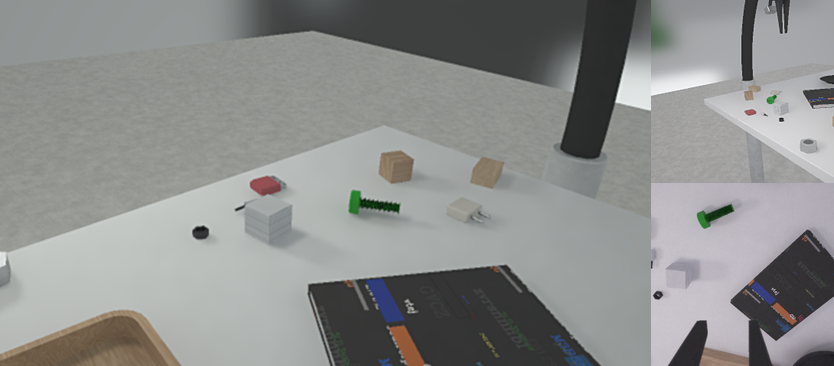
When the nut located at (x=657, y=296) and the bolt located at (x=713, y=215) are compared by camera distance, the farther is the nut.
The z-distance from the camera to the spot at pixel (x=654, y=302) is 408 mm.
Going straight from the cube located at (x=678, y=275) to the book located at (x=791, y=287) covers 228 mm.
Measured from the camera, the spot at pixel (x=827, y=210) is 334 mm away.
The segment joining the bolt located at (x=713, y=215) and the spot at pixel (x=824, y=187) has a length of 205 mm.
